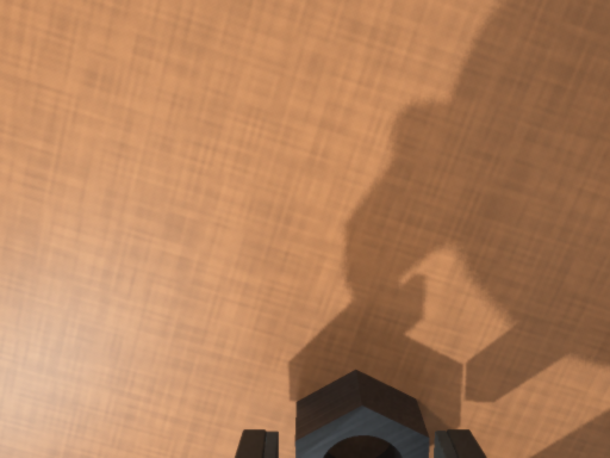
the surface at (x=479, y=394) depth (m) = 0.117
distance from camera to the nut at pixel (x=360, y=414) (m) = 0.103
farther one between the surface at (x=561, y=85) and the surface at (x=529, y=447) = surface at (x=529, y=447)
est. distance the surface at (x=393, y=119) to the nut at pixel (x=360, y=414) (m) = 0.055
